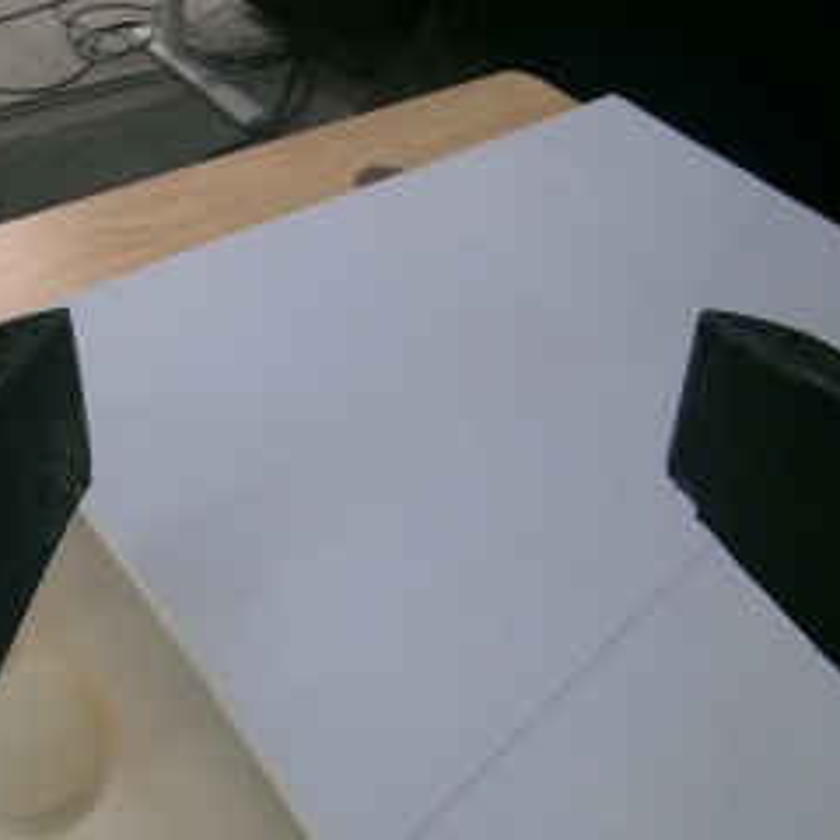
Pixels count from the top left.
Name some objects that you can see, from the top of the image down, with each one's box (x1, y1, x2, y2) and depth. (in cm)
white metal table leg: [147, 0, 273, 133]; 198.3 cm
black cable: [186, 38, 290, 74]; 212.6 cm

